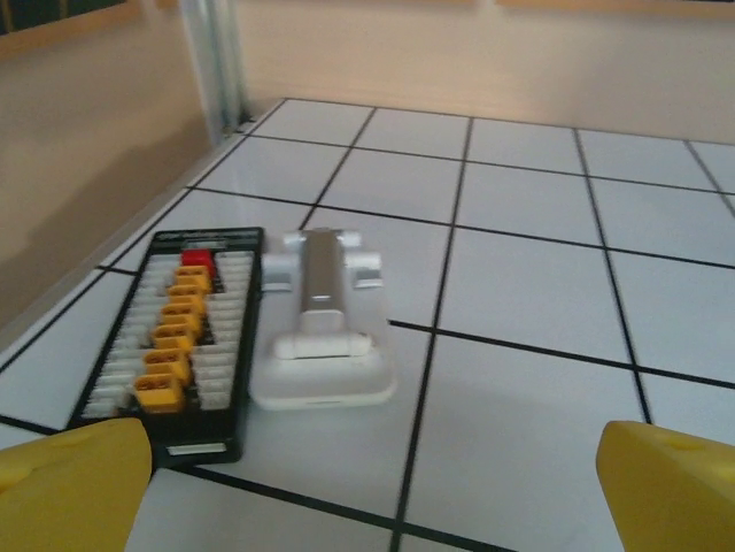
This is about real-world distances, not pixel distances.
The point at (442, 78) and the point at (408, 469) are 38.5 cm apart.
The white plastic block at (322, 334) and the black connector board at (172, 339) are 6.7 cm apart.
The point at (247, 355) and the point at (590, 281) are 20.5 cm apart.
The point at (196, 151) and the point at (175, 50) are 9.6 cm apart.
Between the black connector board at (172, 339) and the point at (175, 50), the one that lies farther from the camera is the point at (175, 50).
Depth-wise, of the point at (590, 281) and the point at (132, 399), the nearer is the point at (132, 399).
